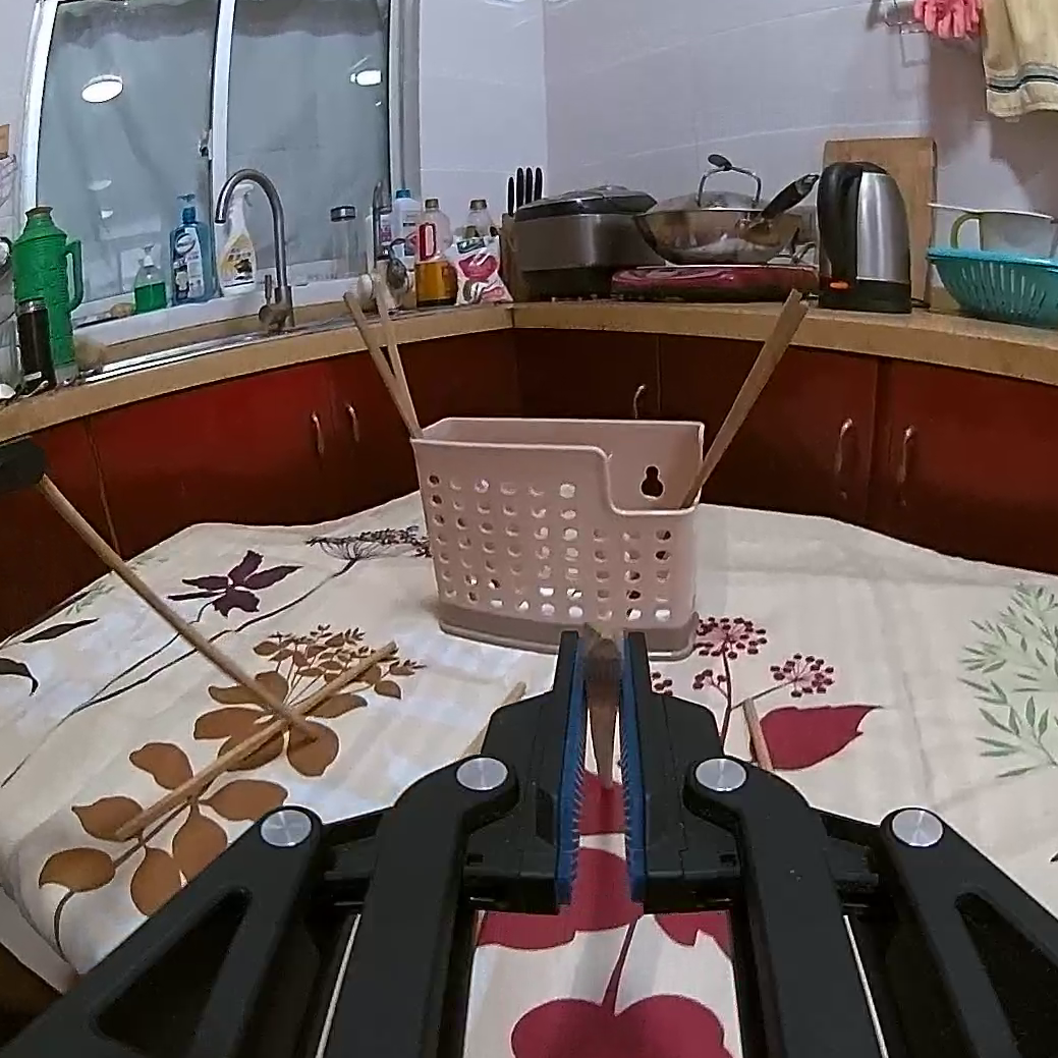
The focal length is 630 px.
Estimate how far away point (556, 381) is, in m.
1.127
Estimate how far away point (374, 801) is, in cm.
28.5
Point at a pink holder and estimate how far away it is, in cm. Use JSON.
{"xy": [549, 526], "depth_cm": 38.7}
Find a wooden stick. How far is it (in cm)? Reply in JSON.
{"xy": [792, 311], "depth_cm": 32.0}
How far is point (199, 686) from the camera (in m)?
0.365
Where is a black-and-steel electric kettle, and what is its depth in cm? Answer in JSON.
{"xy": [859, 210], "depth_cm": 77.5}
